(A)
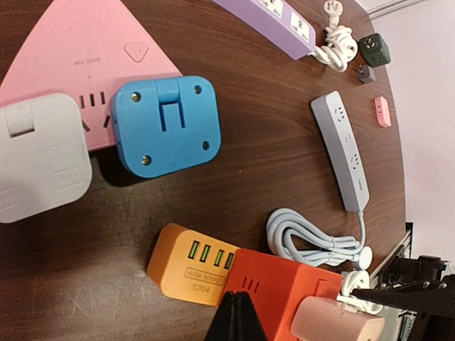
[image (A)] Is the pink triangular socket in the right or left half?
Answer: left
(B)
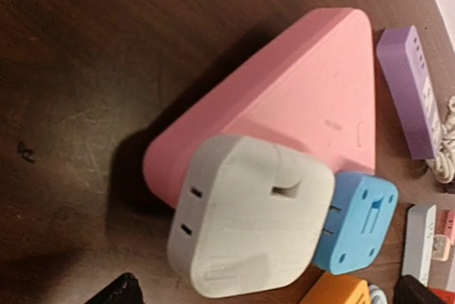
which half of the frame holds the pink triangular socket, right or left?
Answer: right
